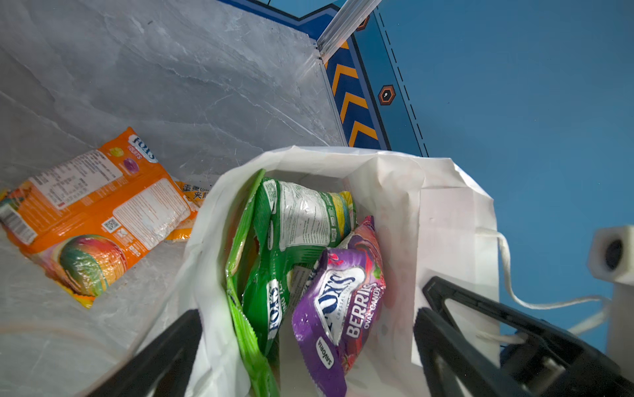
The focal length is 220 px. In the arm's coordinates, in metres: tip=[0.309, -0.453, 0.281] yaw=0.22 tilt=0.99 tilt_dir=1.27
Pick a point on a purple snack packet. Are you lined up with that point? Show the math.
Purple snack packet: pixel (335, 315)
Where the gripper would land if lowered vertically: (183, 296)
Gap right in the picture ≈ 0.067 m
Gap up in the picture ≈ -0.008 m
Picture right, in the arm's axes = (cos(yaw), sin(yaw)) = (cos(0.22), sin(0.22)) = (0.976, 0.218)
Picture up, in the arm's axes = (-sin(yaw), cos(yaw)) = (-0.218, 0.976)
Move = gap right × picture right + gap up × picture up = 0.067 × (0.976, 0.218) + (-0.008) × (-0.218, 0.976) = (0.067, 0.007) m
Target = tip + move = (0.309, -0.453) + (0.067, 0.007) = (0.376, -0.446) m
Distance to move = √(0.067² + 0.007²) = 0.067 m
Lined up (within 0.02 m)? 0.067 ≥ 0.02, so no
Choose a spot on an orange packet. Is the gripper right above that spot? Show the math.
Orange packet: pixel (87, 215)
Where the gripper would land if lowered vertically: (183, 296)
Gap right in the picture ≈ -0.107 m
Gap up in the picture ≈ 0.074 m
Picture right, in the arm's axes = (cos(yaw), sin(yaw)) = (cos(0.22), sin(0.22)) = (0.976, 0.218)
Picture up, in the arm's axes = (-sin(yaw), cos(yaw)) = (-0.218, 0.976)
Move = gap right × picture right + gap up × picture up = -0.107 × (0.976, 0.218) + 0.074 × (-0.218, 0.976) = (-0.121, 0.049) m
Target = tip + move = (0.309, -0.453) + (-0.121, 0.049) = (0.188, -0.404) m
Distance to move = √((-0.121)² + 0.049²) = 0.131 m
Lined up (within 0.02 m)? 0.131 ≥ 0.02, so no
